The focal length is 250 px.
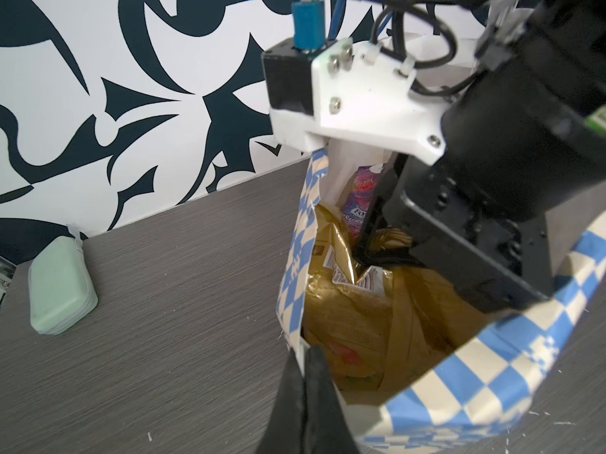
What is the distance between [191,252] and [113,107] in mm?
266

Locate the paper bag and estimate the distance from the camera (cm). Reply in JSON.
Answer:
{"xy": [482, 373], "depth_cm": 9.2}

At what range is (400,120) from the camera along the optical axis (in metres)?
0.11

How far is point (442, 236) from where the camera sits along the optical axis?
0.304ft

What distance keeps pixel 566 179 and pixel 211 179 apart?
585 millimetres

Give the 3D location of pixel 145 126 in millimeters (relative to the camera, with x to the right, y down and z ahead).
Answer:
(-292, -175, 464)

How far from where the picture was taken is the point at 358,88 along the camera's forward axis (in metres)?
0.12

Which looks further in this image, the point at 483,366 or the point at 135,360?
the point at 135,360

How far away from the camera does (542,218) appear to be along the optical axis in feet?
0.36

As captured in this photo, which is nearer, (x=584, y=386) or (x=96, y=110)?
(x=584, y=386)

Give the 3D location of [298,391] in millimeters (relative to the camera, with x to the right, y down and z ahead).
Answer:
(-1, 42, 72)

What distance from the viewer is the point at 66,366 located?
36.9 centimetres

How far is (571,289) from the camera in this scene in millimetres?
99

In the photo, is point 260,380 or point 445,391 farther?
point 260,380

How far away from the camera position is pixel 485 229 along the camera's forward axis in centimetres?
9.6

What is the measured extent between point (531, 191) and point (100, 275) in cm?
58.3

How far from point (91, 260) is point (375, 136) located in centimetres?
57.3

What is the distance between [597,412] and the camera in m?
0.28
